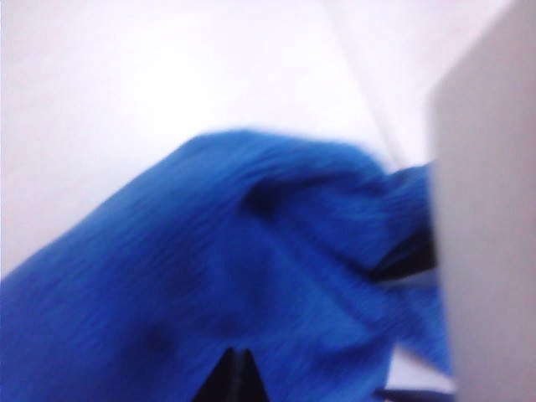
To bring the tool in line with the rag at (209, 276), nudge it left.
The forward offset of the rag at (209, 276) from the gripper's fingertips along the tool axis is 38mm.
